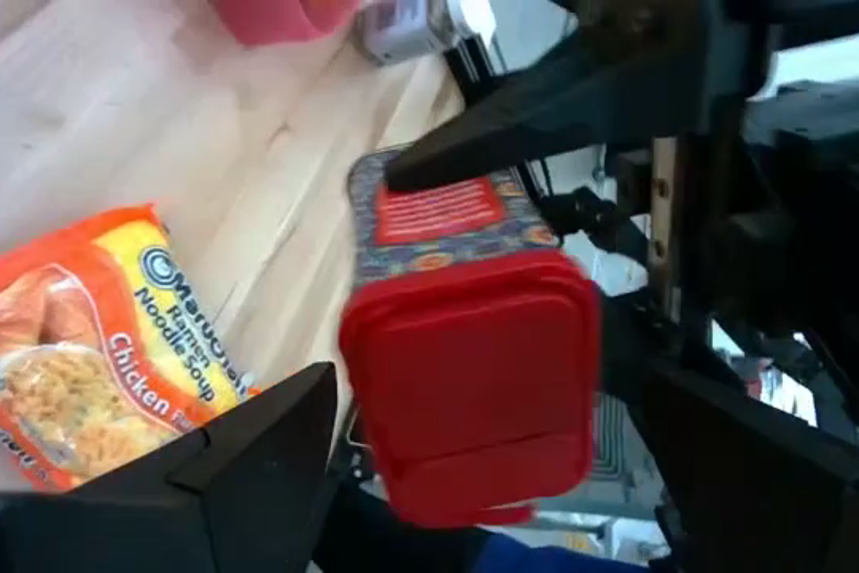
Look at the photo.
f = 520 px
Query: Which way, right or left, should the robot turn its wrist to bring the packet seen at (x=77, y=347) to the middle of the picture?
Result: left
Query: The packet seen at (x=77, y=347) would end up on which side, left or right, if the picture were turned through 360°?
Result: left
